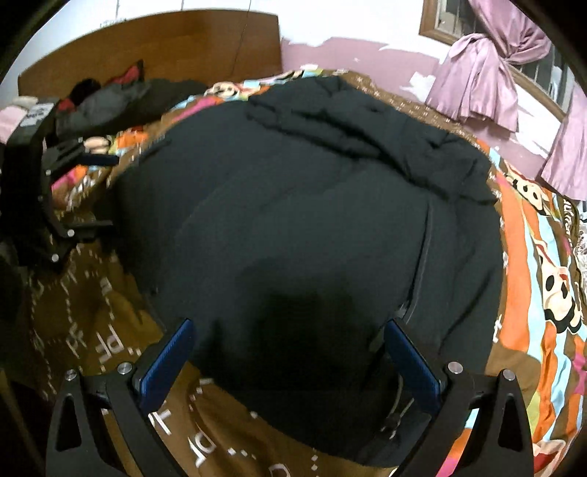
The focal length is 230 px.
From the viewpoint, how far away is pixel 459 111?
671 millimetres

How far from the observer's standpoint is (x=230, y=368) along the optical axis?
14.4 centimetres

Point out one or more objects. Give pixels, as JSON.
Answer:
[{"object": "drawcord toggle", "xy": [391, 422]}]

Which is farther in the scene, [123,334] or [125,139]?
[125,139]

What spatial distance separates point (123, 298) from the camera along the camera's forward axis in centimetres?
17.9

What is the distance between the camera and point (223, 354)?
0.149 meters

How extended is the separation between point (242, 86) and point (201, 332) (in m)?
0.962

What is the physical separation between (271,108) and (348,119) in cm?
14.6

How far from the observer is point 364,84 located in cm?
71.3

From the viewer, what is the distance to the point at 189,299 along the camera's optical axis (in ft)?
0.564

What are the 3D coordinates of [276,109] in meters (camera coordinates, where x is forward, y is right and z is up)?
(0.337, -0.026, 0.256)

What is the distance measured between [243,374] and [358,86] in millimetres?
998

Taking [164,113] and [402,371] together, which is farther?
[164,113]

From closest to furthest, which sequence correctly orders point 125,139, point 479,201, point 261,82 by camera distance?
point 479,201 < point 125,139 < point 261,82

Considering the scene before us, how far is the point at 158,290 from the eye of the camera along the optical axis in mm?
184

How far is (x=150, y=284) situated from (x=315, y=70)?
1.180 m

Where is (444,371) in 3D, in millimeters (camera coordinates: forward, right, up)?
(63, 58, -44)

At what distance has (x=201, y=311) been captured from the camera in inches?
6.52
